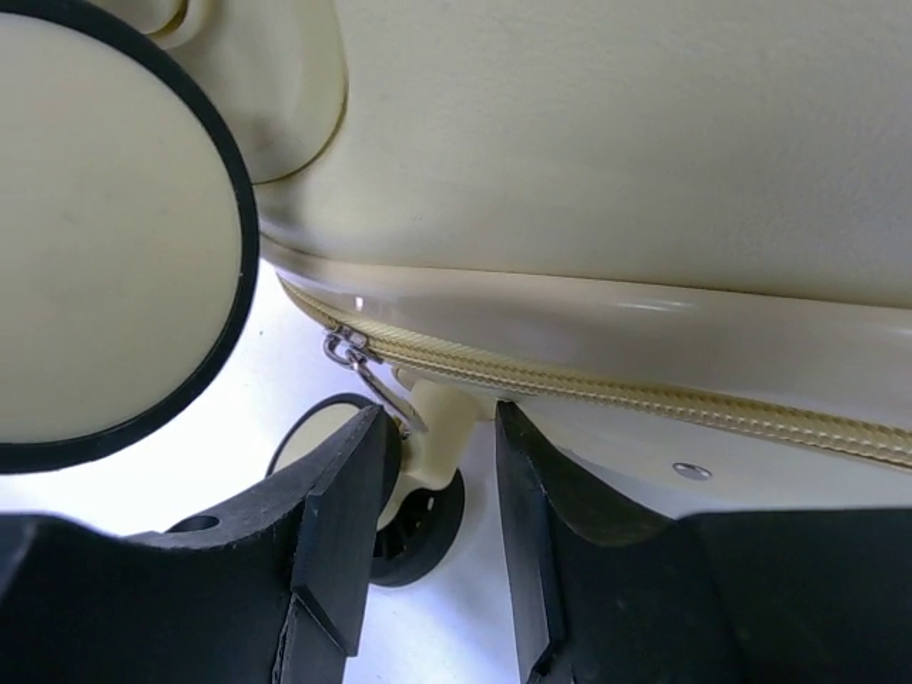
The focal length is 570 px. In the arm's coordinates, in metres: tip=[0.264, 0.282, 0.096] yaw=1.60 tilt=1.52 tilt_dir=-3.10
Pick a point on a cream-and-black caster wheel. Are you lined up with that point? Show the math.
Cream-and-black caster wheel: at (416, 540)
Spot straight below the gripper: (437, 415)
Gap right in the picture ≈ -0.024 m
Gap up in the picture ≈ -0.017 m
Picture right, in the arm's axes = (cos(yaw), sin(yaw)) = (cos(1.60), sin(1.60)) = (-0.029, 1.000)
Picture up, in the arm's axes = (-sin(yaw), cos(yaw)) = (-1.000, -0.029)
Move = gap right × picture right + gap up × picture up = -0.024 × (-0.029, 1.000) + (-0.017) × (-1.000, -0.029) = (0.018, -0.024) m
Goal = tip + move = (0.264, 0.282) + (0.018, -0.024) = (0.282, 0.258) m
Length of the move = √(0.018² + (-0.024)²) = 0.030 m
Lined up (within 0.02 m)? 0.030 ≥ 0.02, so no
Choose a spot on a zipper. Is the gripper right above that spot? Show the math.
Zipper: at (865, 441)
Spot straight below the gripper: (437, 415)
Gap right in the picture ≈ 0.082 m
Gap up in the picture ≈ -0.034 m
Picture right, in the arm's axes = (cos(yaw), sin(yaw)) = (cos(1.60), sin(1.60)) = (-0.029, 1.000)
Picture up, in the arm's axes = (-sin(yaw), cos(yaw)) = (-1.000, -0.029)
Move = gap right × picture right + gap up × picture up = 0.082 × (-0.029, 1.000) + (-0.034) × (-1.000, -0.029) = (0.032, 0.083) m
Goal = tip + move = (0.264, 0.282) + (0.032, 0.083) = (0.296, 0.365) m
Length of the move = √(0.032² + 0.083²) = 0.089 m
Lined up (within 0.02 m)? 0.089 ≥ 0.02, so no
